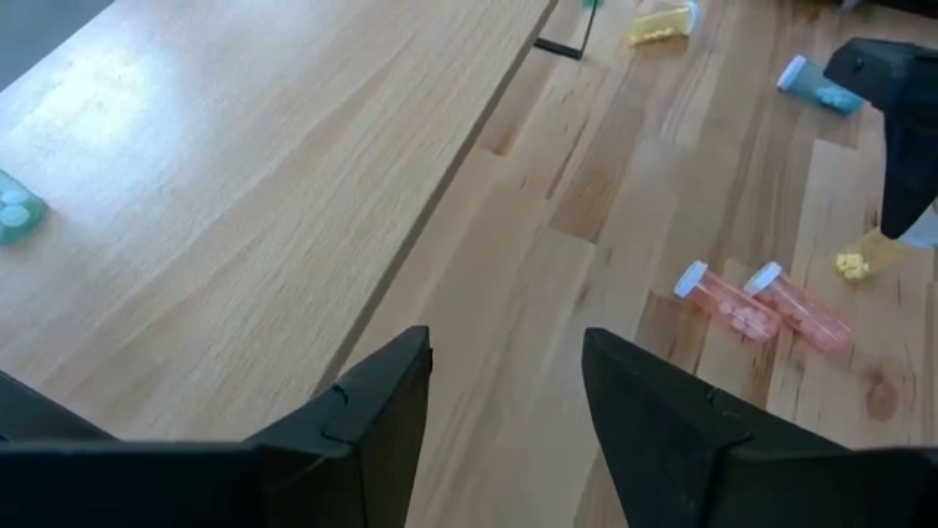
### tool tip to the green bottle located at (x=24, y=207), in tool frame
left: 17.5 cm; up: 1.7 cm; forward: 7.3 cm

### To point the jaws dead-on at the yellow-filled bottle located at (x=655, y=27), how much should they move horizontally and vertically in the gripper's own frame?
right: 15.6 cm; up: 11.6 cm

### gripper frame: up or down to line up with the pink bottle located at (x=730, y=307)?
down

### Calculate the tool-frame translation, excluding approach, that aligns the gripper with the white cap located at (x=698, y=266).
right: 13.8 cm; down: 5.0 cm

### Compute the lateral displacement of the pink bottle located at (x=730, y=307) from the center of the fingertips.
right: 16.3 cm

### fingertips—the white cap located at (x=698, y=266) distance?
24.6 cm

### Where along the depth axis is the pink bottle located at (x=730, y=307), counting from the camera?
31.8 cm

